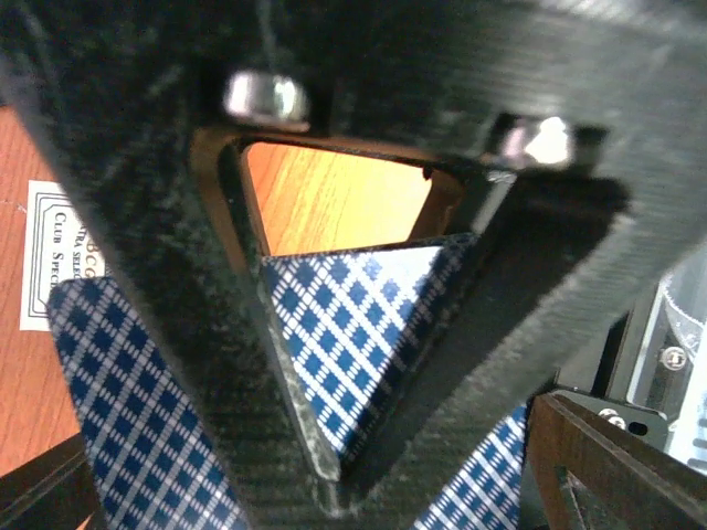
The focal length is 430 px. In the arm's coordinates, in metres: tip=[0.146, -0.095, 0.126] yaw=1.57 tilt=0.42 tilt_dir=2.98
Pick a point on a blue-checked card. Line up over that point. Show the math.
Blue-checked card: pixel (341, 332)
Going straight down, the gripper lands at: (352, 422)
Gap right in the image ≈ -0.004 m
Gap up in the image ≈ 0.027 m
Image right, in the arm's axes = (cos(yaw), sin(yaw)) = (cos(1.57), sin(1.57)) = (0.001, 1.000)
Image up, in the arm's axes = (-sin(yaw), cos(yaw)) = (-1.000, 0.001)
Move = gap right · image right + gap up · image up = -0.004 · (0.001, 1.000) + 0.027 · (-1.000, 0.001) = (-0.027, -0.004) m
Target = tip + move = (0.146, -0.095) + (-0.027, -0.004) = (0.119, -0.099) m
Length of the move = √((-0.027)² + (-0.004)²) = 0.027 m
Lined up already (within 0.02 m)? 0.027 ≥ 0.02, so no
